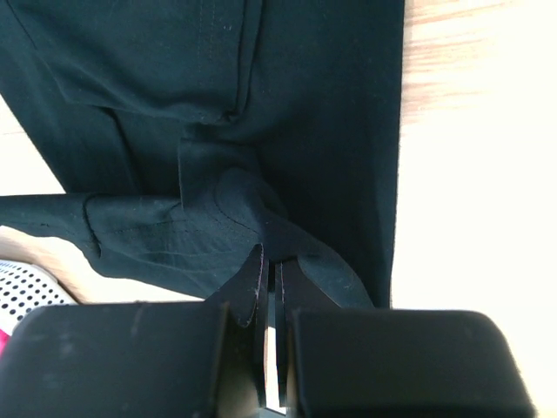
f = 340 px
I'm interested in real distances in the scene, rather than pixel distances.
Please estimate how far point (x=289, y=110) lies from point (x=333, y=97). Approximately 0.9 inches.
Which sits closer to the camera, point (x=289, y=110) or point (x=365, y=275), in this frame? Point (x=289, y=110).
Now find how far point (x=442, y=387) is from point (x=250, y=147). Approximately 6.6 inches.
Is point (x=470, y=44) nearer to the camera than point (x=250, y=147), or the other way round? Point (x=470, y=44).
Point (x=333, y=97) is less than 11 inches from camera, true? Yes.
Point (x=470, y=44) is how far from point (x=196, y=192)? Approximately 5.9 inches.
